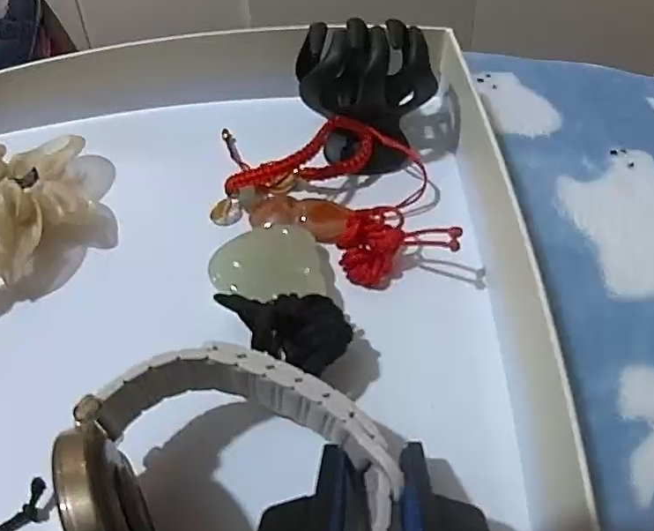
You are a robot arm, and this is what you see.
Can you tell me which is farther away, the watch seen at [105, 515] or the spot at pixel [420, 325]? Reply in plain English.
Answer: Looks like the spot at pixel [420, 325].
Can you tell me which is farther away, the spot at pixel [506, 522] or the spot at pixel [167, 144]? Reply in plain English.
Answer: Looks like the spot at pixel [167, 144].
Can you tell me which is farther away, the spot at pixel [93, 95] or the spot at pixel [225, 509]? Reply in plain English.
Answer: Looks like the spot at pixel [93, 95].
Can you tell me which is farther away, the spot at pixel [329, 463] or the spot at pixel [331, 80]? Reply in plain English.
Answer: Looks like the spot at pixel [331, 80].
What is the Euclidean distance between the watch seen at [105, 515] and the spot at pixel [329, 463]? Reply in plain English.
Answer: 4.6cm
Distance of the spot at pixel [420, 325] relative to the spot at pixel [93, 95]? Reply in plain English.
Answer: Estimated: 17.1cm.
